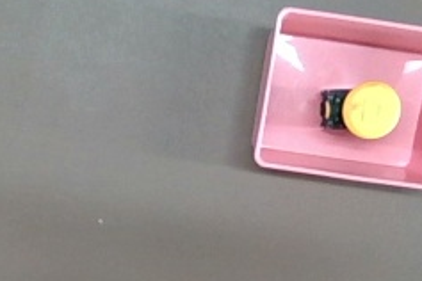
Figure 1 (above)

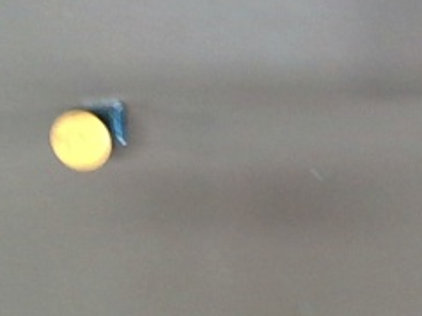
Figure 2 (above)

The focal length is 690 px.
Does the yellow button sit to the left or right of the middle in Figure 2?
left
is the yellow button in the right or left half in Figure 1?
right
